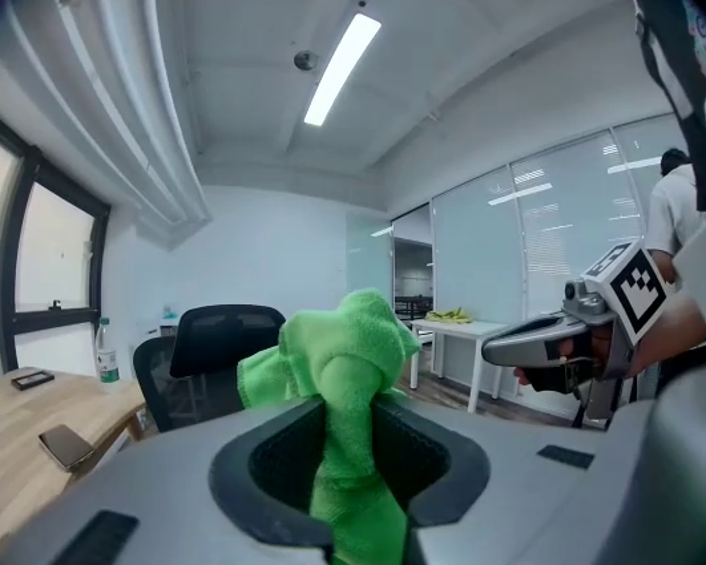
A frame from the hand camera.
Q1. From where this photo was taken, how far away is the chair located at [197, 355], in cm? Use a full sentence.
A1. The depth of the chair located at [197, 355] is 41.2 cm.

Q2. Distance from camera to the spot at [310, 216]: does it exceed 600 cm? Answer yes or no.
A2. No

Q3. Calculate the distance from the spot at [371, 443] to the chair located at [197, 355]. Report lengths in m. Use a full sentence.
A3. The straight-line distance between the spot at [371, 443] and the chair located at [197, 355] is 0.533 m.

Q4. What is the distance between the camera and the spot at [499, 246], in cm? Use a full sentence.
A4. From the lens, the spot at [499, 246] is about 176.6 cm away.

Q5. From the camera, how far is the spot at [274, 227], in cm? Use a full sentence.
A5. The range from the camera to the spot at [274, 227] is 261.0 cm.

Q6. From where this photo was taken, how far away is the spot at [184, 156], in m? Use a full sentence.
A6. In camera coordinates, the spot at [184, 156] has a depth of 1.119 m.

